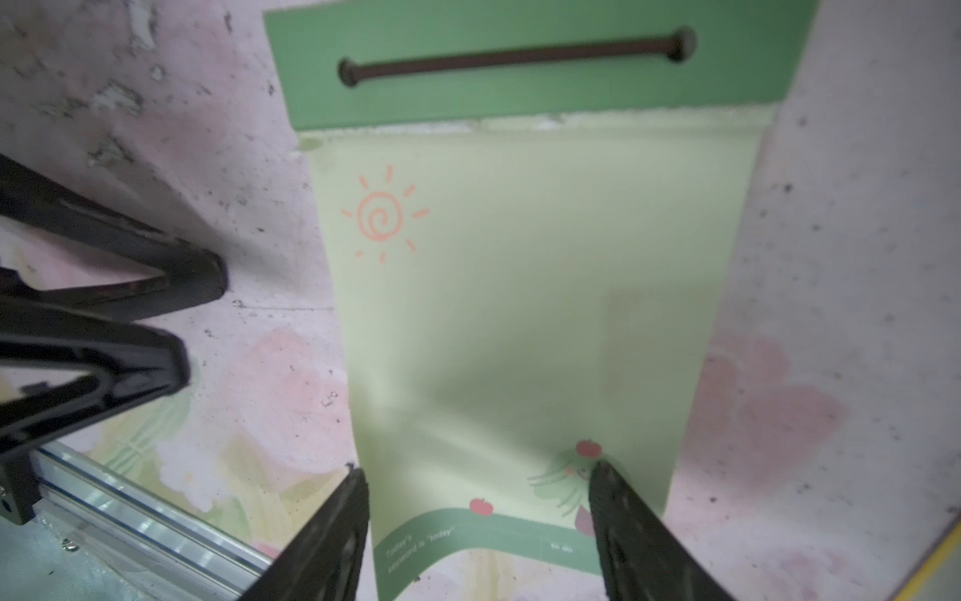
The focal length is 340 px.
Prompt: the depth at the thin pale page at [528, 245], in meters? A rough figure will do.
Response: 0.07 meters

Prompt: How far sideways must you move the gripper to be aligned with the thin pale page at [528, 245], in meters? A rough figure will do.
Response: right: 0.01 meters

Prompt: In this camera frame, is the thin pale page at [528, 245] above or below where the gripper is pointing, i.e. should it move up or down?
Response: up

